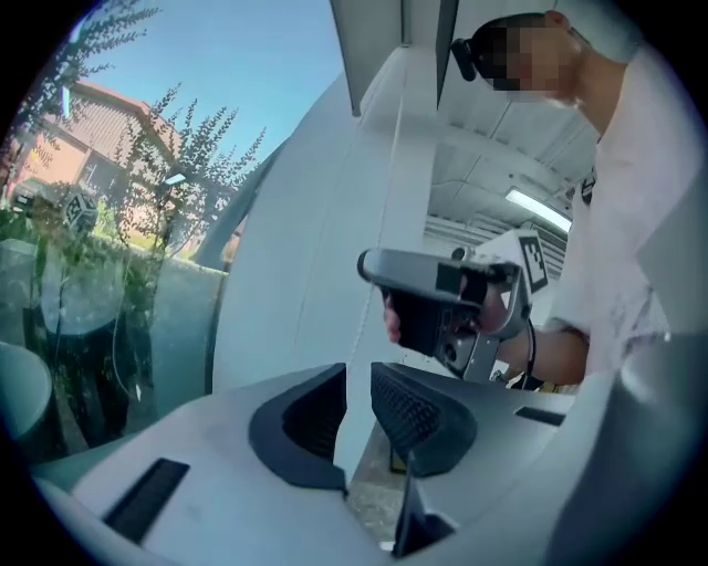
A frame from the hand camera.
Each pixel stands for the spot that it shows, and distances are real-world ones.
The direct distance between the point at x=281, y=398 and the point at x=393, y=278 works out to 9.6cm.
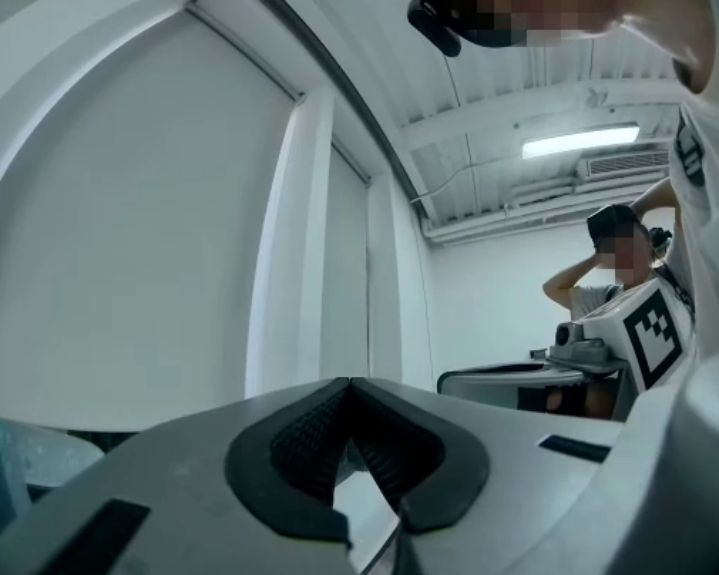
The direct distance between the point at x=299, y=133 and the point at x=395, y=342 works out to 119.5cm.
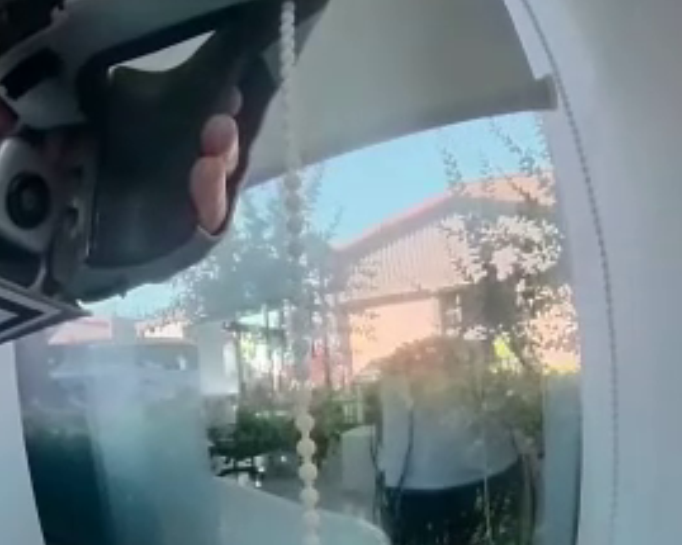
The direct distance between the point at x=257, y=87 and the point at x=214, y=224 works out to 5.0cm.
